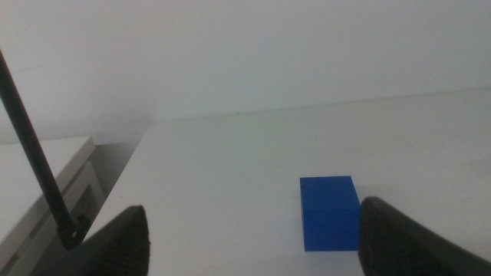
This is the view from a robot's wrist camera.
Relative to the gripper, is the blue cube on the left? Return a boolean.
=> false
Along the approach direction, how far must the gripper still advance to reach the blue cube?
=> 6.2 inches
